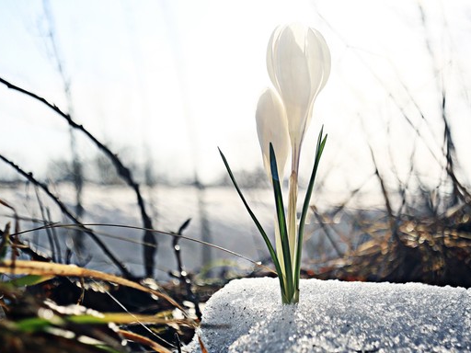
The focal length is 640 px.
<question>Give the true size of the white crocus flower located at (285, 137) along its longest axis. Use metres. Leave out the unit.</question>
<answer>0.108</answer>
